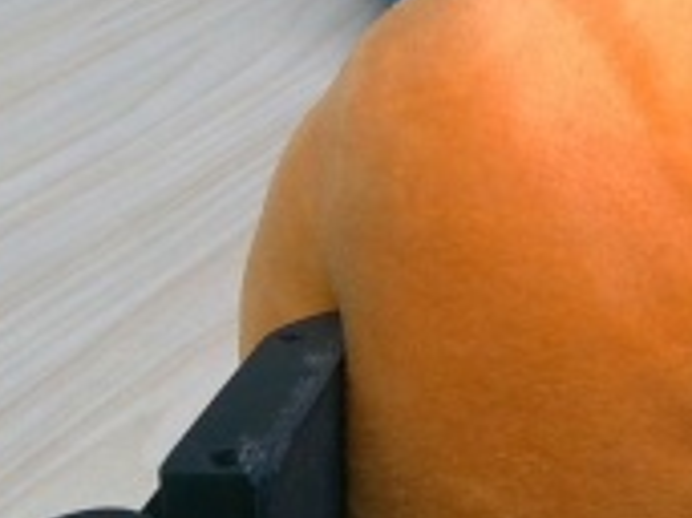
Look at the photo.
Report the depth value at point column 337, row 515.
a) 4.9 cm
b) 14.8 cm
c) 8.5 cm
c
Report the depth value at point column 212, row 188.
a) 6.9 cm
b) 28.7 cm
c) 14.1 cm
b
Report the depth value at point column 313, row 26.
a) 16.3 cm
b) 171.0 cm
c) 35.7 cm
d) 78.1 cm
c
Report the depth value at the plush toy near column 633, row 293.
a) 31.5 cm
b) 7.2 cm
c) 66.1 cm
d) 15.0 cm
b
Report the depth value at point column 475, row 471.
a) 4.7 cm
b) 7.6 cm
b
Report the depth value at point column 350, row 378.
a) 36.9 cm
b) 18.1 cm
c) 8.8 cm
c
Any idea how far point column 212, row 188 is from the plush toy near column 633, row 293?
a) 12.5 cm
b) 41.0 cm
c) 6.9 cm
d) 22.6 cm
d
